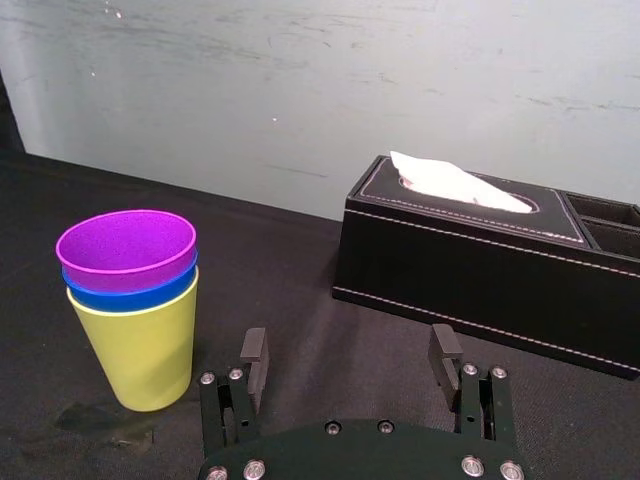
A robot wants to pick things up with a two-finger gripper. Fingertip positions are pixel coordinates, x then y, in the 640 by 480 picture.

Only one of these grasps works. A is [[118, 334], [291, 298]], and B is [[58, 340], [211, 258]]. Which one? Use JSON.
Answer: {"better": "B", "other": "finger_hits_object"}

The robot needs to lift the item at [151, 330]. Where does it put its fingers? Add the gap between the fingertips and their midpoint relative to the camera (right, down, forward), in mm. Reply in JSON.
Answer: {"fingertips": [[44, 302], [217, 272]], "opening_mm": 85, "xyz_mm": [-99, 21, 210]}

